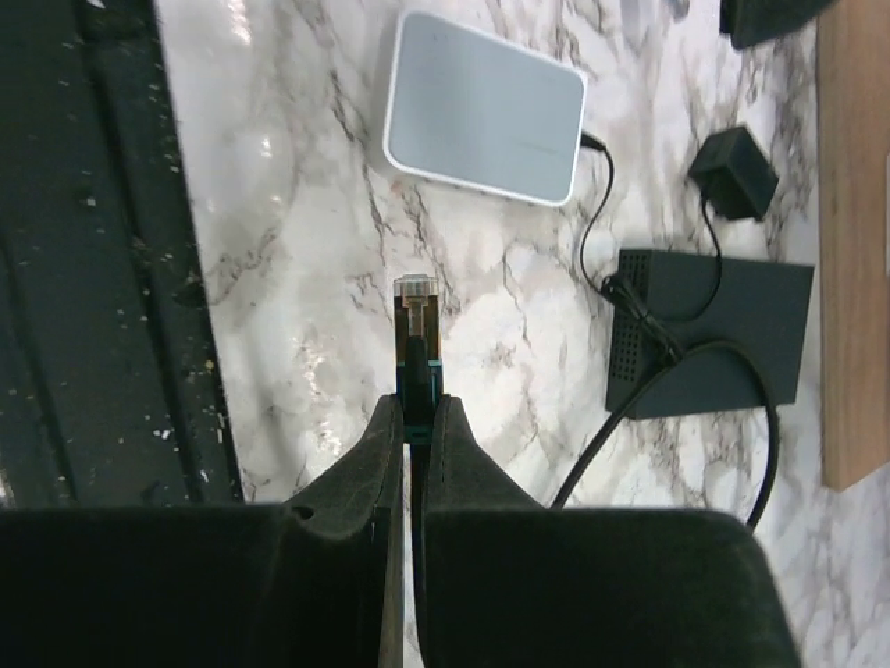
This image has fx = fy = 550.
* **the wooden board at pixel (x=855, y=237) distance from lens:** 41.6 centimetres.
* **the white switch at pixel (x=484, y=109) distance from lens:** 25.0 centimetres.
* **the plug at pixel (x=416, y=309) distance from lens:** 13.8 centimetres.
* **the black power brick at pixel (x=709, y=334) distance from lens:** 33.4 centimetres.
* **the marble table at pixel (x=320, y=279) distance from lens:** 24.8 centimetres.
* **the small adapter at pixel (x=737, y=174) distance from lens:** 32.5 centimetres.
